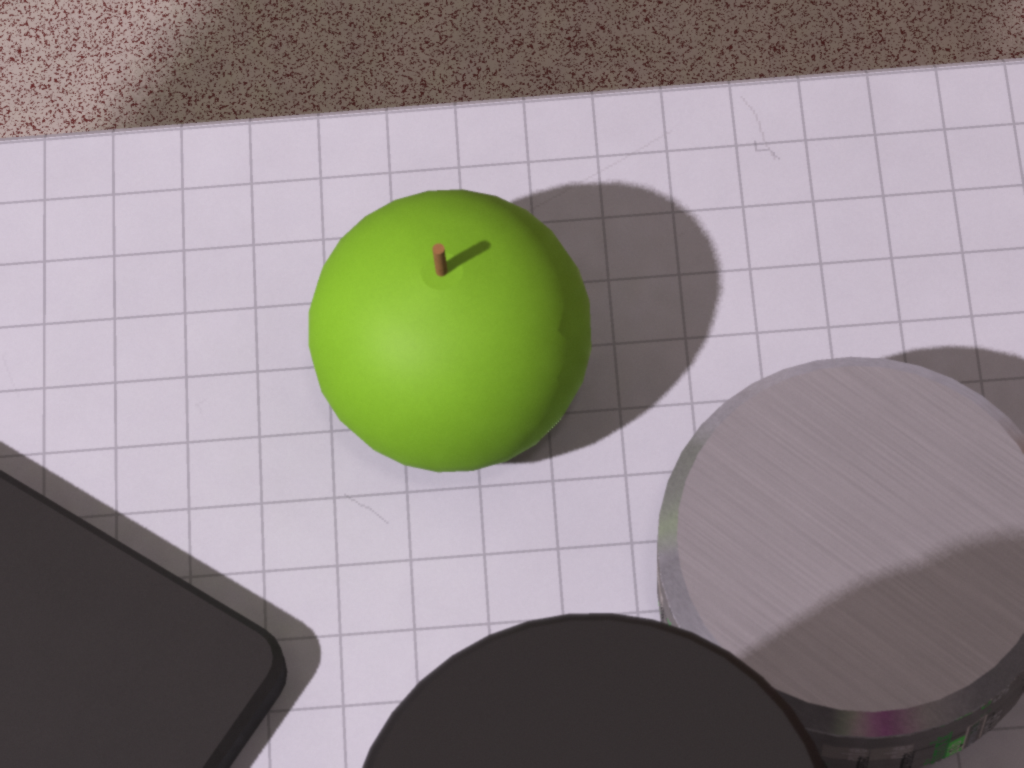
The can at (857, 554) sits 60.7 centimeters from the camera.
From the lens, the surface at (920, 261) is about 67.4 centimeters away.
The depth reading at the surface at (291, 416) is 66.5 centimeters.
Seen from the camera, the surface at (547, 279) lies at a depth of 62.1 centimeters.
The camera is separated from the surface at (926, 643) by 59.9 centimeters.
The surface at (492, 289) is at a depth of 61.4 centimeters.
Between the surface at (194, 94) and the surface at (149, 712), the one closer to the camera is the surface at (149, 712).
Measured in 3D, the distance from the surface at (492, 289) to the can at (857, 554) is 9.3 centimeters.
